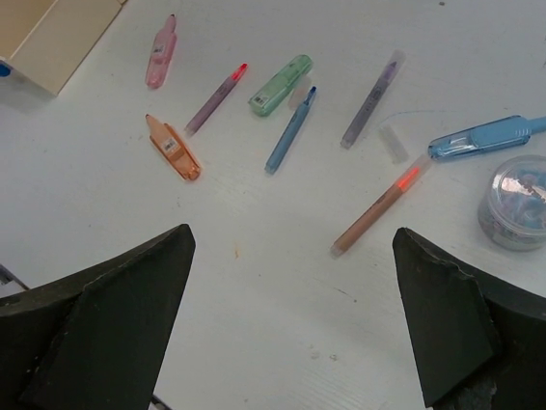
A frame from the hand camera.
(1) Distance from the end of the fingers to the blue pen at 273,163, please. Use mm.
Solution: 236
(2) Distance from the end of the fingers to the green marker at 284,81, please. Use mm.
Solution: 295
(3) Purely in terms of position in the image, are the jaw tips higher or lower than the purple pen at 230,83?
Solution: lower
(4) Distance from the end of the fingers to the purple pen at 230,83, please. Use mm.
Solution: 330
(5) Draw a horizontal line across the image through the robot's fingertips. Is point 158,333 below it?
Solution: yes
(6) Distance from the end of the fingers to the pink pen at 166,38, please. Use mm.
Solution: 440
